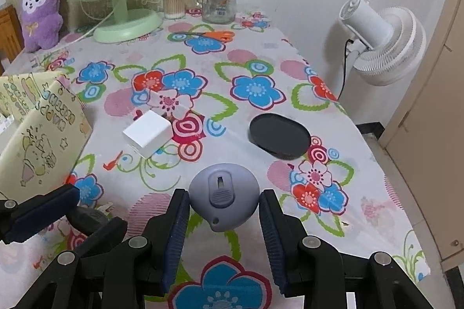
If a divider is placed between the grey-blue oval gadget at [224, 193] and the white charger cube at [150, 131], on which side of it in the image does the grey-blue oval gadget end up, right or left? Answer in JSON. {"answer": "right"}
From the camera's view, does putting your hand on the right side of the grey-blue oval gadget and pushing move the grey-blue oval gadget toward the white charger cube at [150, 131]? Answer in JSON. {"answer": "yes"}
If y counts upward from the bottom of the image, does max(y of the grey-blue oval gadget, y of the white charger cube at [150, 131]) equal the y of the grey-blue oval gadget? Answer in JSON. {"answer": "no"}
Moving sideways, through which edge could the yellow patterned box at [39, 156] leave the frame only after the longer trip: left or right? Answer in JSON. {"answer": "right"}
